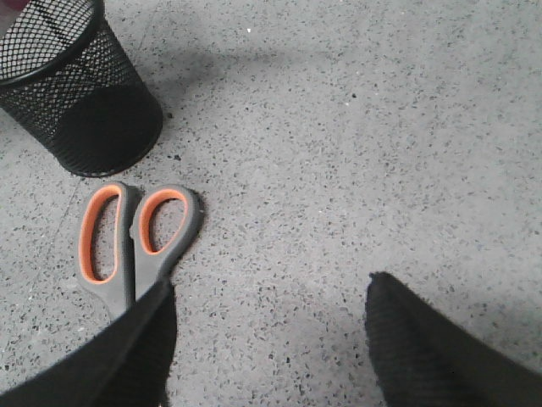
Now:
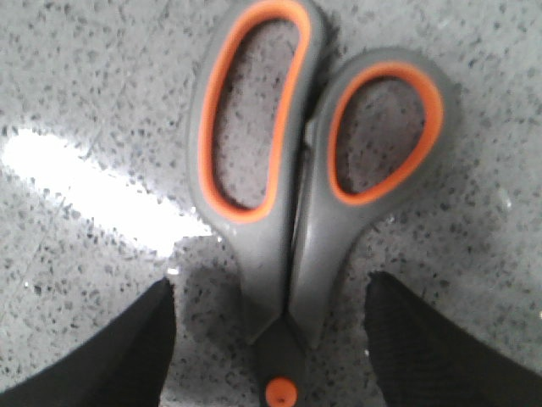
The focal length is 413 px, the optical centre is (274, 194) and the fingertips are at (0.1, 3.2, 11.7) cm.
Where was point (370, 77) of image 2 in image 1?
[157, 199]
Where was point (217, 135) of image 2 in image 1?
[94, 253]
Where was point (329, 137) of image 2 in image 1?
[139, 229]
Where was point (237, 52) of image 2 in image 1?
[99, 214]
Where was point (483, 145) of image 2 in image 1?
[223, 211]
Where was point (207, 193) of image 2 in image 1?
[86, 276]
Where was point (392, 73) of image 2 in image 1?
[168, 195]
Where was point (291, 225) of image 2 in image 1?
[133, 278]
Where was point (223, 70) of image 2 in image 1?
[91, 222]
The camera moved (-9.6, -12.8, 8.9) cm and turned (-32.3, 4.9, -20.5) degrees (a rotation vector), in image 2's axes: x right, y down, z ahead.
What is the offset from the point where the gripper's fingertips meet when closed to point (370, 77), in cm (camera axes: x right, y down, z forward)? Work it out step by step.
Match in image 1: (157, 199)
Lens distortion: small
Without the rotation = (157, 199) rotated by (32.3, -4.9, 20.5) degrees = (144, -123)
Disparity in x = 144 − 370 = -226 px
Pixels from centre = 144 − 274 = -130 px
Depth = (focal length × move right − pixels from centre × move ahead) ÷ disparity = (413 × (-9.6) − (-130) × 8.9) ÷ (-226) = (-3964.8 − (-1157)) ÷ (-226) = -2807.8 ÷ (-226) = 12.4 cm
Right of the camera = (x − centre x) × depth ÷ focal length = (370 − 274) × 12.4 ÷ 413 = 2.9 cm
Down from the camera = (y − centre y) × depth ÷ focal length = (77 − 194) × 12.4 ÷ 413 = -3.5 cm
Offset = (right, down, depth) − fingertips = (2.9, -3.5, 12.4) − (0.1, 3.2, 11.7) = (2.8, -6.7, 0.7) cm
Is that point where the fingertips would close? no
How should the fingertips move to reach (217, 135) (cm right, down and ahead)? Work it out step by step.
Match in image 1: (94, 253)
Lens distortion: small
Without the rotation = (94, 253) rotated by (32.3, -4.9, 20.5) degrees = (57, -81)
Disparity in y = -81 − 135 = -216 px
Pixels from centre = -81 − 194 = -275 px
Depth = (focal length × move down − pixels from centre × move ahead) ÷ disparity = (413 × (-12.8) − (-275) × 8.9) ÷ (-216) = (-5286.4 − (-2447.5)) ÷ (-216) = -2838.9 ÷ (-216) = 13.1 cm
Right of the camera = (x − centre x) × depth ÷ focal length = (217 − 274) × 13.1 ÷ 413 = -1.8 cm
Down from the camera = (y − centre y) × depth ÷ focal length = (135 − 194) × 13.1 ÷ 413 = -1.9 cm
Offset = (right, down, depth) − fingertips = (-1.8, -1.9, 13.1) − (0.1, 3.2, 11.7) = (-1.9, -5.1, 1.4) cm
Is that point where the fingertips would close? no
